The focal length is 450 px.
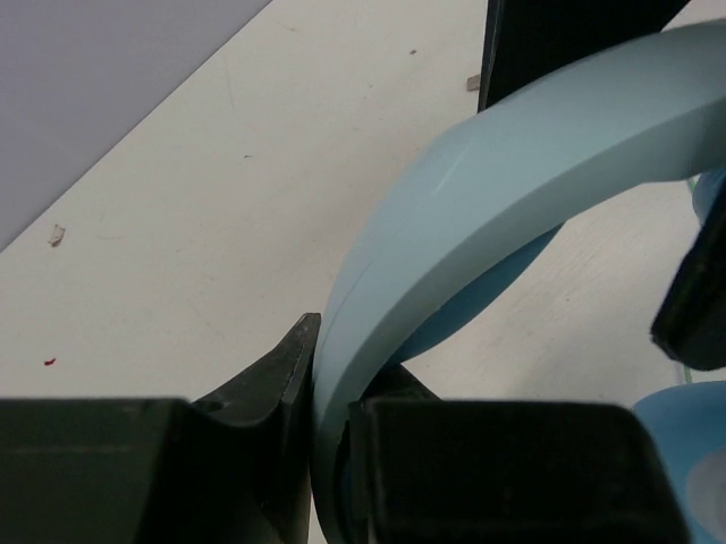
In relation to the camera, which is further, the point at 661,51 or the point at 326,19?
the point at 326,19

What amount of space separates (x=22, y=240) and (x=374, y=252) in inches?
25.33

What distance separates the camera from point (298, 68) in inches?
19.80

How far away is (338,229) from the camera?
41.9 centimetres

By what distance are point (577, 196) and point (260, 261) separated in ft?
1.298

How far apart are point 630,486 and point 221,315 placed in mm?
425

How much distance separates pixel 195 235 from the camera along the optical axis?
1.550 ft

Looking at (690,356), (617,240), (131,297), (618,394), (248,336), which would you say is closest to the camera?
(690,356)

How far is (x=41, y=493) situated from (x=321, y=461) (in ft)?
0.208

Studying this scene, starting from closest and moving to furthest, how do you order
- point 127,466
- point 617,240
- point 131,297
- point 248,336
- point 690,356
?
point 127,466
point 690,356
point 617,240
point 248,336
point 131,297

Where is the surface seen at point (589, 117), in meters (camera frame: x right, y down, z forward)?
(0.032, -0.022, 0.060)

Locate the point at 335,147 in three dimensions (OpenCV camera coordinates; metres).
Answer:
(-0.019, -0.130, 0.451)

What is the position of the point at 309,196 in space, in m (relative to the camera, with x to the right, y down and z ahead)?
(-0.045, -0.079, 0.442)

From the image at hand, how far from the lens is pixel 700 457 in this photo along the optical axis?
0.492ft

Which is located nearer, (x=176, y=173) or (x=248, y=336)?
(x=248, y=336)

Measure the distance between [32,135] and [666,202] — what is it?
0.634 meters

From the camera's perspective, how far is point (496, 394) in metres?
0.331

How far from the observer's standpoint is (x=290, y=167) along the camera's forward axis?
46.1 centimetres

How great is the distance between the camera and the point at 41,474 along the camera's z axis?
1.26 inches

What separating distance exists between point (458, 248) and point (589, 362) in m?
0.305

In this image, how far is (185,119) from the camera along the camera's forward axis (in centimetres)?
53.5

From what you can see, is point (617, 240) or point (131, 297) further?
point (131, 297)

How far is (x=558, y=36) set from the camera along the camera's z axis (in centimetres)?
9.9
